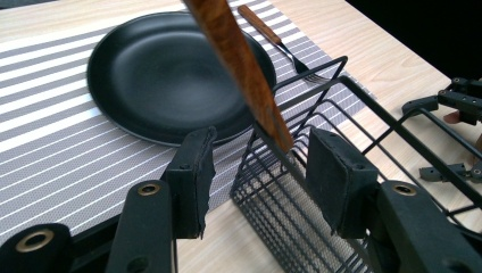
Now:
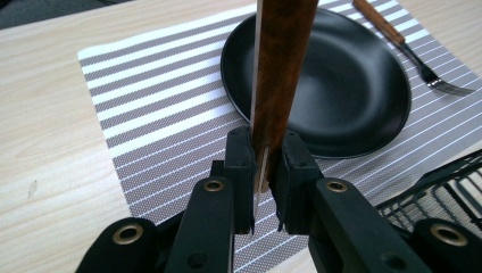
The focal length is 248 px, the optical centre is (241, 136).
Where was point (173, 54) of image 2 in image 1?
[44, 60]
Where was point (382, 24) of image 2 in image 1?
[262, 28]
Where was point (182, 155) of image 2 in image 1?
[41, 160]
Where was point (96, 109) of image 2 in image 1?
out of view
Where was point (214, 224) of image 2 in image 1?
on the gripper
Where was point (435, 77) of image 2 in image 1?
[308, 71]
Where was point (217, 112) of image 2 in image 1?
[86, 115]
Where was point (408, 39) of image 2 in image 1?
[285, 40]
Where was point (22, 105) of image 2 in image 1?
out of view
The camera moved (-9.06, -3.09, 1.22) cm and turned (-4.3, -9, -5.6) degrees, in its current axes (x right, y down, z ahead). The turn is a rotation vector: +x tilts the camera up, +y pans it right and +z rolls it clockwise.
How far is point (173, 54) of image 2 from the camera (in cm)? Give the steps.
Same point in image 1: (44, 60)
Lens distortion: small
Without the rotation = (44, 60) rotated by (4.3, 9, 5.6) degrees = (105, 32)
Disparity in x = 105 - 173 = -68 px
Pixels from centre = 105 - 241 = -136 px
Depth = (focal length · move right - pixels from centre · move ahead) / disparity = (248 · (-9.06) - (-136) · 1.22) / (-68) = (-2246.88 - (-165.92)) / (-68) = -2080.96 / (-68) = 30.6 cm
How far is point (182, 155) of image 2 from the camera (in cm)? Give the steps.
Same point in image 1: (41, 160)
Lens distortion: small
Without the rotation = (41, 160) rotated by (4.3, 9, 5.6) degrees = (98, 124)
Disparity in x = 98 - 182 = -84 px
Pixels from centre = 98 - 241 = -143 px
Depth = (focal length · move right - pixels from centre · move ahead) / disparity = (248 · (-9.06) - (-143) · 1.22) / (-84) = (-2246.88 - (-174.46)) / (-84) = -2072.42 / (-84) = 24.7 cm
